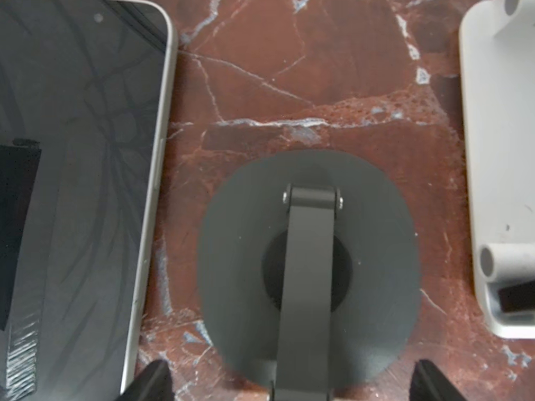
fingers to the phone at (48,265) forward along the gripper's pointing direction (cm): 3.8
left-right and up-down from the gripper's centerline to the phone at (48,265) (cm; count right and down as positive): -8.7, -0.4
